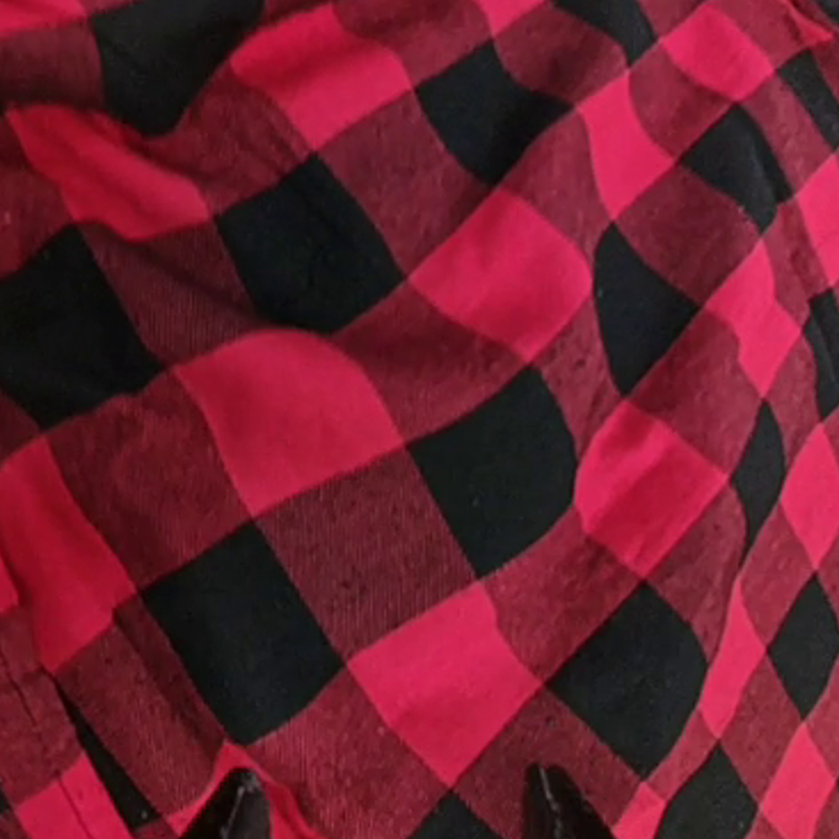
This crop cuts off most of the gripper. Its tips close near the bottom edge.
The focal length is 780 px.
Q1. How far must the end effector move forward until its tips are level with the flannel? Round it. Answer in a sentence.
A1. Along the tool axis, the flannel sits beyond the tool tip by 15 cm.

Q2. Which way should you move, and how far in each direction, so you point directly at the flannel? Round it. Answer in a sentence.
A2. In the wrist camera view, aligning the jaws with the flannel takes a move of 1 cm right and 6 cm up.

